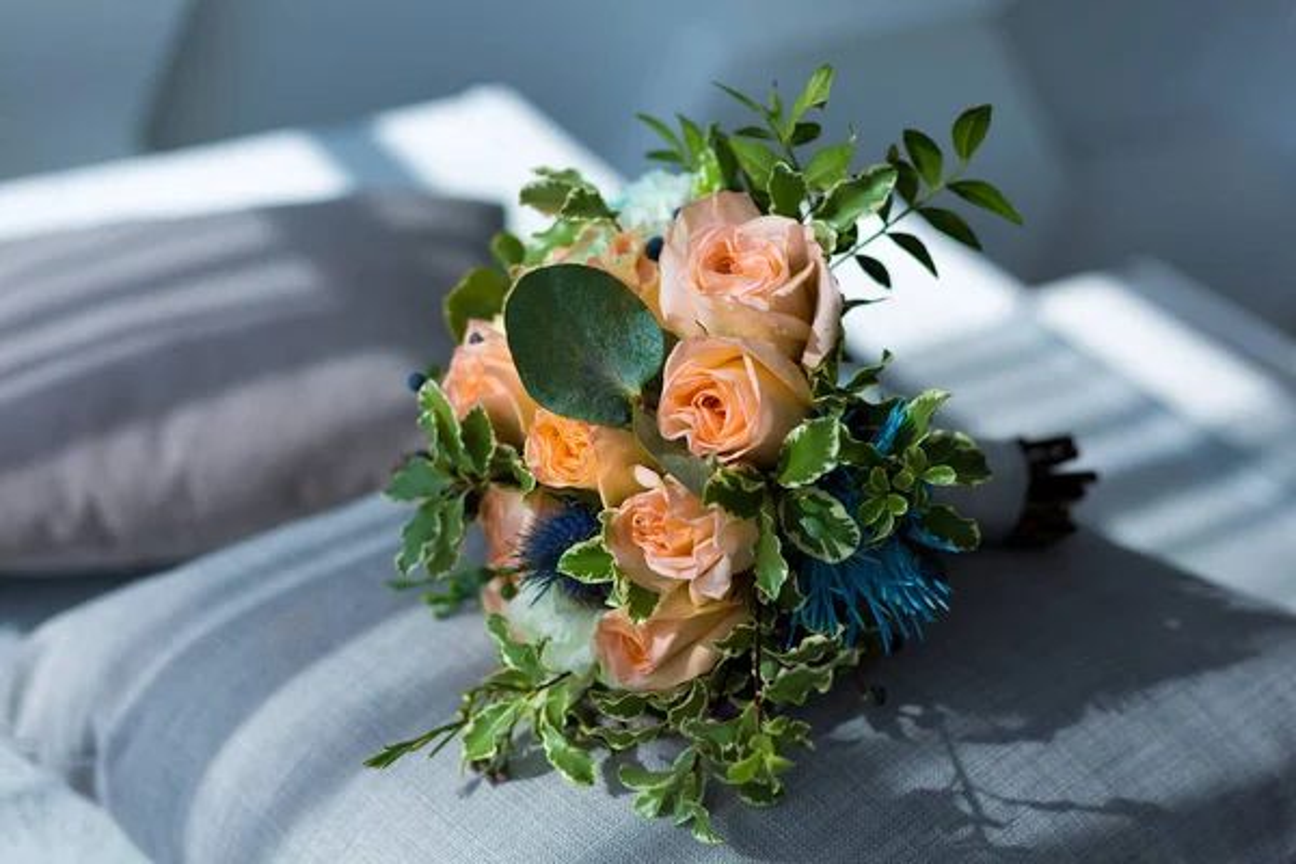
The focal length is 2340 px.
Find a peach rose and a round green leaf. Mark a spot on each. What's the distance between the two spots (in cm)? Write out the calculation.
Peach rose: at (750, 279), depth ≈ 82.0 cm
Round green leaf: at (582, 342), depth ≈ 82.9 cm
Gap across the image ≈ 6.3 cm
Depth gap = 82.9 − 82.0 = 0.9 cm
Total distance = √(gap across the image² + depth gap²) = √(6.3² + 0.9²) = 6.4 cm
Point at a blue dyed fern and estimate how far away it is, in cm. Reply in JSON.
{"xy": [871, 579], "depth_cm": 84.4}
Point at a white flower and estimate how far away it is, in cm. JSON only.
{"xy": [556, 629], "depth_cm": 86.7}
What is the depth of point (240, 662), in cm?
95.9
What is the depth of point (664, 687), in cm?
85.2
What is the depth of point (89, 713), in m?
0.996
